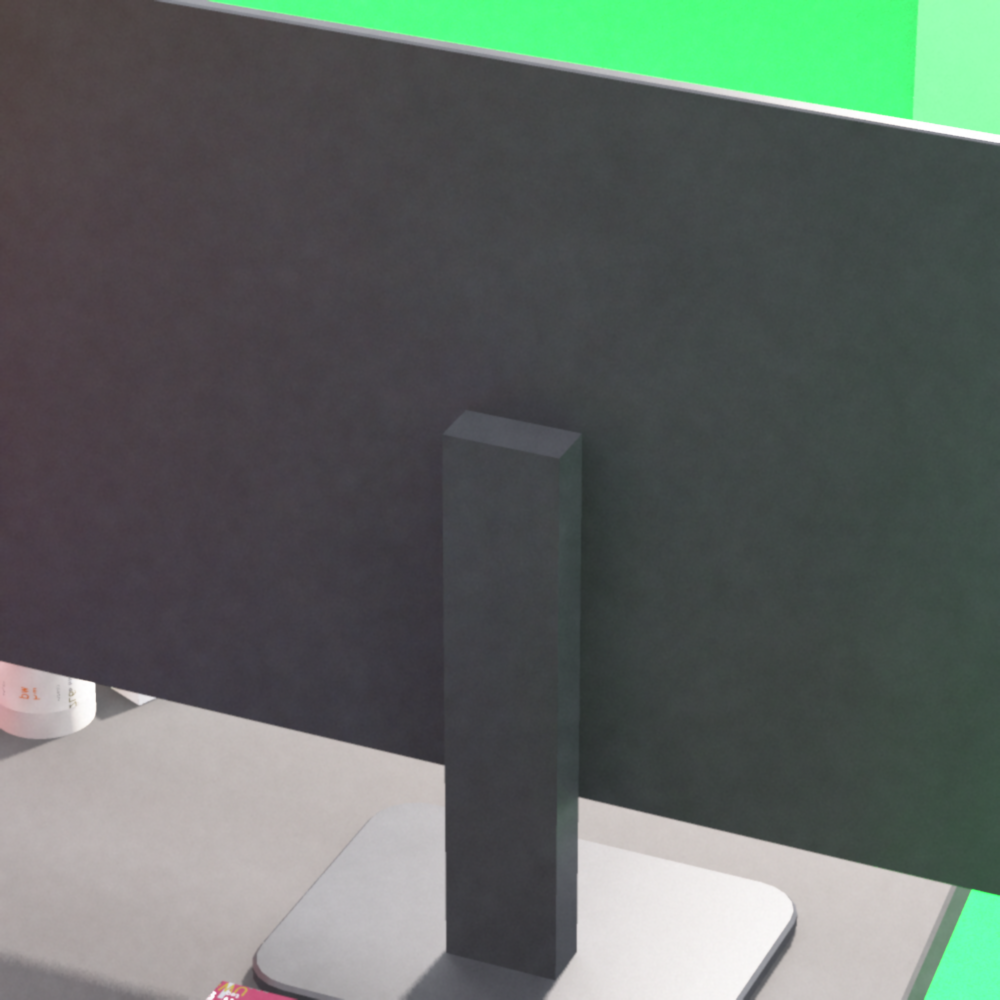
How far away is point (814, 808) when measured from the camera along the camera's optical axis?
1.939 meters

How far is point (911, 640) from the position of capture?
6.164ft

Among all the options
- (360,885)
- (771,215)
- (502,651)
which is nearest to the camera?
(771,215)

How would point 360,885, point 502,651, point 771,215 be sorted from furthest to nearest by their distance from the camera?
point 360,885
point 502,651
point 771,215

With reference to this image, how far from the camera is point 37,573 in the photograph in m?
2.062

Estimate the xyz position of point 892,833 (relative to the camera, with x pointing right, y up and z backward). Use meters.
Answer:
(0.172, -0.146, -1.927)

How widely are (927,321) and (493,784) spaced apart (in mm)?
316

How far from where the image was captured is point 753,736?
6.348ft

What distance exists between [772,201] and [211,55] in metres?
0.259

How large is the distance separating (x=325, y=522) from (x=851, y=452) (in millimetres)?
263

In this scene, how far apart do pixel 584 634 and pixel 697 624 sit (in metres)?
0.056

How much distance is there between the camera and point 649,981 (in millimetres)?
2007

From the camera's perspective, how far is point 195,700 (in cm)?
205.7

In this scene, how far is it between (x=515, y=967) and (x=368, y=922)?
0.079m

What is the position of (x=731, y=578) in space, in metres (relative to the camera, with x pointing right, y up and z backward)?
(0.100, -0.034, -1.902)

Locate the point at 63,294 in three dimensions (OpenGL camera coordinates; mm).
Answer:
(-197, 93, -1983)

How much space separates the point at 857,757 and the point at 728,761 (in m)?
0.062

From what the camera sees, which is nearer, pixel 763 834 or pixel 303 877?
pixel 763 834

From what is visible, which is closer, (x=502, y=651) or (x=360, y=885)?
(x=502, y=651)

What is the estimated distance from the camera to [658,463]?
1.892 meters

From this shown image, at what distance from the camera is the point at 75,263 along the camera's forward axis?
197.2 cm

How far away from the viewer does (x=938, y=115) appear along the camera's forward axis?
4.185 m
